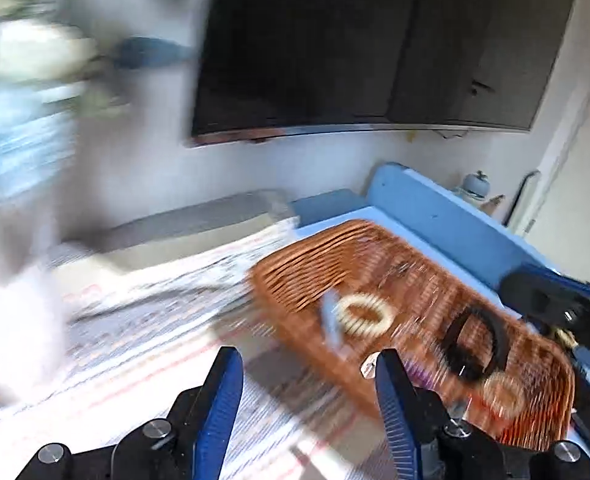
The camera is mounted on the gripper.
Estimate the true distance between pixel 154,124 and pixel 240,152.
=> approx. 0.118m
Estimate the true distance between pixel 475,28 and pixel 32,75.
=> approx. 0.493m
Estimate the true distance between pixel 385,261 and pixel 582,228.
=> approx. 2.280m
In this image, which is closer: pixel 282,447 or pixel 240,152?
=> pixel 282,447
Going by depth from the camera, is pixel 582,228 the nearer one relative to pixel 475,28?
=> no
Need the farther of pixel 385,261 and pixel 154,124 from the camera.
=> pixel 385,261
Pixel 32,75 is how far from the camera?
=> approx. 0.130m
